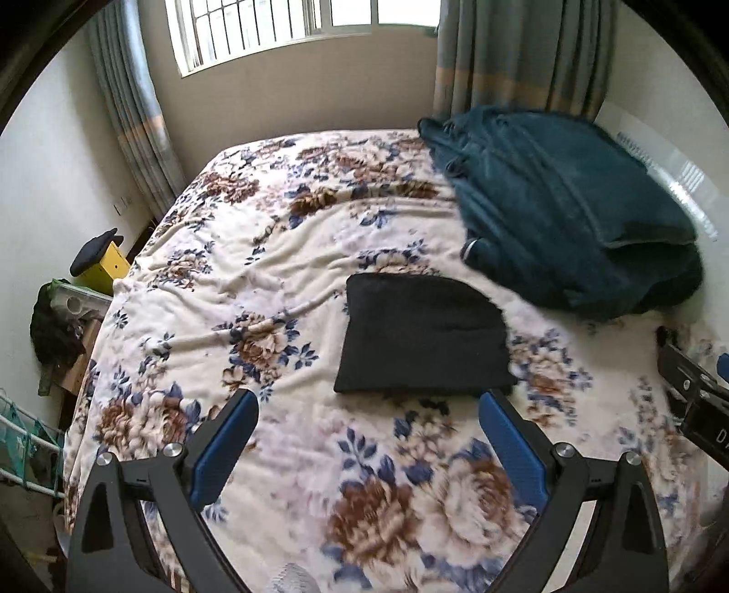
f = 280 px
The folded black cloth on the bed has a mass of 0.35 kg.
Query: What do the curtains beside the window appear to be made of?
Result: The curtains appear to be made of fabric.
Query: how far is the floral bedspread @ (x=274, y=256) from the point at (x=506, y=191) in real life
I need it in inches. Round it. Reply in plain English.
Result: As the crow flies, the point at (x=506, y=191) to the floral bedspread @ (x=274, y=256) is 22in.
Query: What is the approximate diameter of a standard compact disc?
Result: About 12 centimetres
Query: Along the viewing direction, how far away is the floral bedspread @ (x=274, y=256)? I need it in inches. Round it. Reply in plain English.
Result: The floral bedspread @ (x=274, y=256) sits 23in from the camera.
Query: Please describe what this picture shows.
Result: The picture shows a folded black cloth lying on a bed with a floral cover, with a dark blue-green bundle of fabric near a curtained window and two gripper fingers in the foreground.
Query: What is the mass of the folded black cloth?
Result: The folded black cloth has a mass of 0.35 kg.
